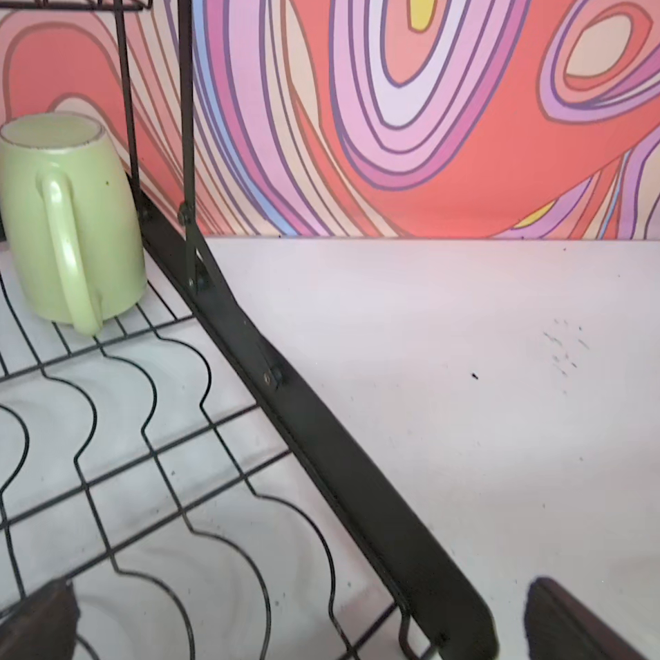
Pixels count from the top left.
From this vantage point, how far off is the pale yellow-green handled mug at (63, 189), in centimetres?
25.9 centimetres
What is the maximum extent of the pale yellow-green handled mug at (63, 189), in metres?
0.127 metres
